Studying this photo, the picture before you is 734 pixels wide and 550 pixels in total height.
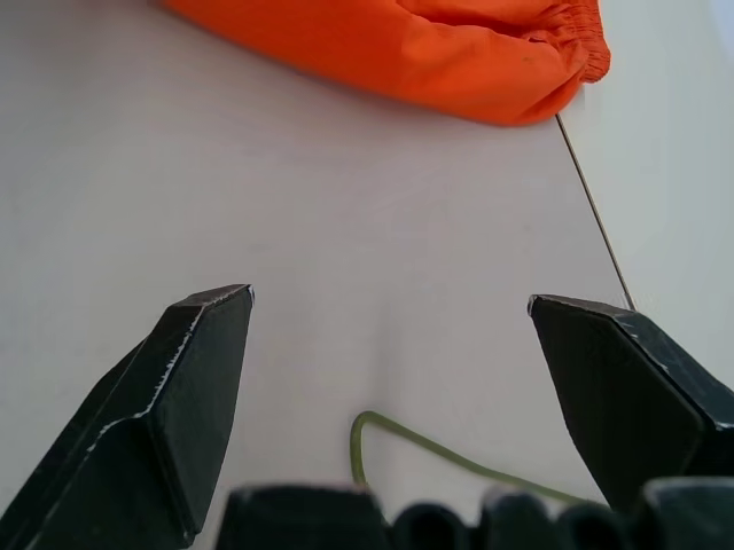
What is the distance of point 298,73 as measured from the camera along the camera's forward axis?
223mm

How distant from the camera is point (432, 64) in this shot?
8.50 inches

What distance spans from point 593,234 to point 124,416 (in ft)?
1.04

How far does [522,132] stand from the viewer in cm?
30.5

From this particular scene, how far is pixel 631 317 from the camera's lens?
0.07 metres

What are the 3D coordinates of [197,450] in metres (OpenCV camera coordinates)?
(-0.024, 0.027, 0.068)

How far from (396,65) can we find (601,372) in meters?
0.18

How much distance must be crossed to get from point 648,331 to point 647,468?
20 millimetres

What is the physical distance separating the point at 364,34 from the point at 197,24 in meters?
0.07

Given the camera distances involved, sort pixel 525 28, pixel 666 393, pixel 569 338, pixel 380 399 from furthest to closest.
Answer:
pixel 525 28 > pixel 380 399 > pixel 569 338 > pixel 666 393

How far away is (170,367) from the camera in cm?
6.3

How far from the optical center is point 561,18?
0.28 meters

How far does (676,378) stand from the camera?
2.39 inches

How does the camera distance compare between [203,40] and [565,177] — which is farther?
[565,177]

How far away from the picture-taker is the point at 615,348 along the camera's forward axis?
7.0cm

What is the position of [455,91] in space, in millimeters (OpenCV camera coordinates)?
(50, -96, 238)

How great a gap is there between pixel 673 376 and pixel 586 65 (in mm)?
291

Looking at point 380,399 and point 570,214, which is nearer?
point 380,399

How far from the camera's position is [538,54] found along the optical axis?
0.25 meters

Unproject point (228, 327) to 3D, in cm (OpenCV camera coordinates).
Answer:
(-2.5, 1.0, 8.7)

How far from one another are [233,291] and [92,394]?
0.04 meters

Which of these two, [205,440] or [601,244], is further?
[601,244]

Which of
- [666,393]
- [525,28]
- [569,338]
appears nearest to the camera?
[666,393]
